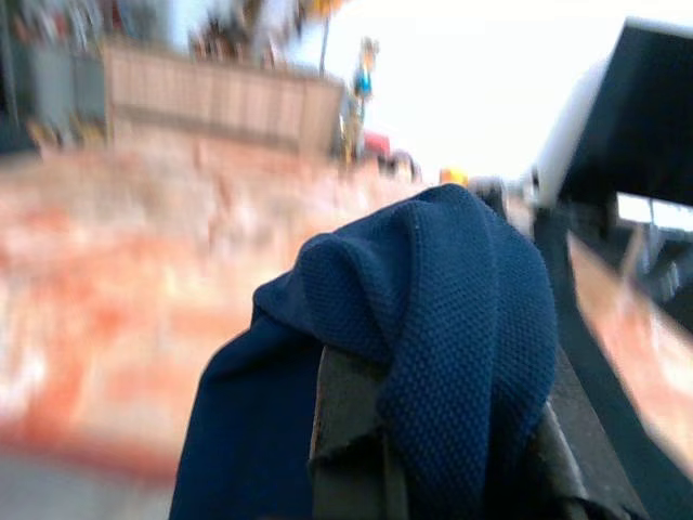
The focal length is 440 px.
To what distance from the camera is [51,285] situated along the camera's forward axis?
346 mm

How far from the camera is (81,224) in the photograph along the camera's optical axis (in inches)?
18.13

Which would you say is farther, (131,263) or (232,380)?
(131,263)

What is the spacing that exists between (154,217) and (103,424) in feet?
1.06

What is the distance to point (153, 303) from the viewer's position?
13.53 inches

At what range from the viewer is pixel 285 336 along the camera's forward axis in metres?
0.09

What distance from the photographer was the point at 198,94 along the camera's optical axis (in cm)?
120.3

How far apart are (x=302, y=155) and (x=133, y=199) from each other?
0.76m

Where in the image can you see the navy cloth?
[434,303]

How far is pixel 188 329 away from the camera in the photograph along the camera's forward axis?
1.047 ft

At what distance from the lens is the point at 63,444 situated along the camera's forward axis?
0.729ft

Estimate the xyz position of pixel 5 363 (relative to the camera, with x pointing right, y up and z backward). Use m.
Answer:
(-0.205, -0.063, -0.261)

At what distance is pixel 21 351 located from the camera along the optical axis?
0.27 metres

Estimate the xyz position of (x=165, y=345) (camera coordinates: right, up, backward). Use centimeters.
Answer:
(-12.5, -6.0, -29.9)

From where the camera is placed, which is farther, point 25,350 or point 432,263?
point 25,350

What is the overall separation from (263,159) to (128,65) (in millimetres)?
611

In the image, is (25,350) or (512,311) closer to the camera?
(512,311)
